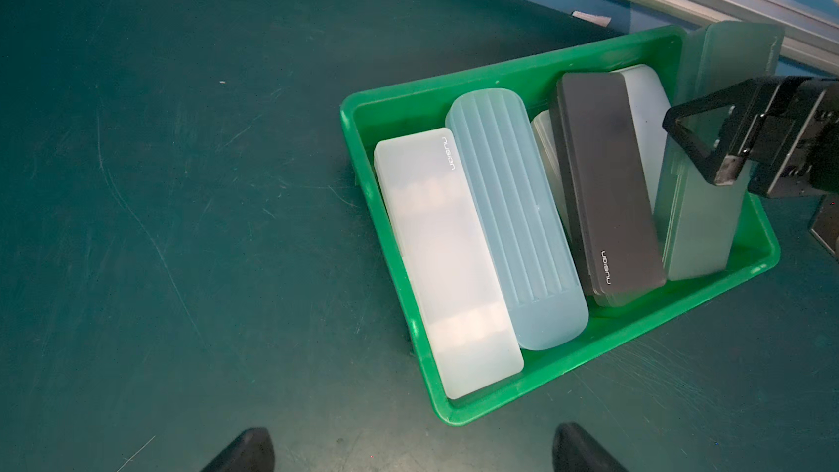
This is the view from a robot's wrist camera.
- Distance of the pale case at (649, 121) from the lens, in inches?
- 13.2 inches
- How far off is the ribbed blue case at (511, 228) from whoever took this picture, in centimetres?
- 28.1 centimetres
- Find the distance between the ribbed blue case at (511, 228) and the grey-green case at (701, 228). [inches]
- 7.0 inches
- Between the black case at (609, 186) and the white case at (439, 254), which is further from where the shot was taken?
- the black case
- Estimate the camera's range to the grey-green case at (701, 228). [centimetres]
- 30.0 centimetres
